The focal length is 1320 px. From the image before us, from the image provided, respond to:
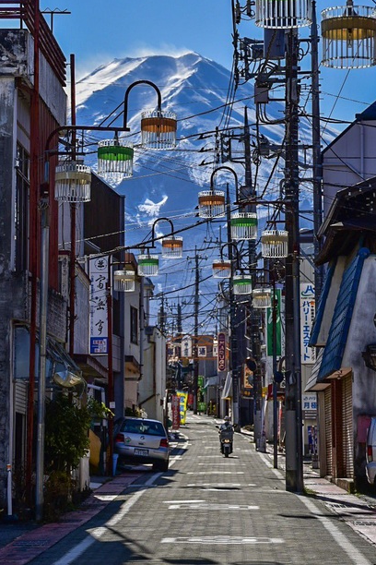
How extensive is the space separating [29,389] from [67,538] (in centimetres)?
556

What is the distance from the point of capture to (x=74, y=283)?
112 ft

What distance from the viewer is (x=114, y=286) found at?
5076 cm

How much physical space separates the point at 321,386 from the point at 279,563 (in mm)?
25766

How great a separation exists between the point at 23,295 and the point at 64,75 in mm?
8773

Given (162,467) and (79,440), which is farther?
(162,467)

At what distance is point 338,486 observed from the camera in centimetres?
3705

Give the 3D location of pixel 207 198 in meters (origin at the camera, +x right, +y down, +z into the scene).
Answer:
(0.49, -2.10, 32.94)

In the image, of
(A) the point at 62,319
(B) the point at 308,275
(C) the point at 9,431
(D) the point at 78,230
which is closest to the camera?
(C) the point at 9,431

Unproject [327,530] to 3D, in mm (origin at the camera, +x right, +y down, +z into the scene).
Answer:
(2344, 4151, 22413)

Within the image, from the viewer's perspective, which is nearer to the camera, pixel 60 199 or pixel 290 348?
pixel 60 199

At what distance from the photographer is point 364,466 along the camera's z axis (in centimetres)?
3382

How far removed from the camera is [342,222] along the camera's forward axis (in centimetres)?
3483

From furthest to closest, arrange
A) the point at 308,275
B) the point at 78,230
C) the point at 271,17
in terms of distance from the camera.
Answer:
the point at 308,275, the point at 78,230, the point at 271,17

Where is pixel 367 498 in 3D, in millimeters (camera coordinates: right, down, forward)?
(4273, 5124, 31786)

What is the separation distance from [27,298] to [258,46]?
19896mm

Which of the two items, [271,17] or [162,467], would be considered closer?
[271,17]

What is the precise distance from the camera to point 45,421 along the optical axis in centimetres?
2666

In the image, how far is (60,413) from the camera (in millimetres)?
26684

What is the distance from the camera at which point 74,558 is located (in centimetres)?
1782

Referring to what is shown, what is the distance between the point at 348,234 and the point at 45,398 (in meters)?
13.1

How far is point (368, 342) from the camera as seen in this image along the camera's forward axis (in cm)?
3453

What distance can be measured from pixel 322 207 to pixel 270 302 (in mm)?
14747
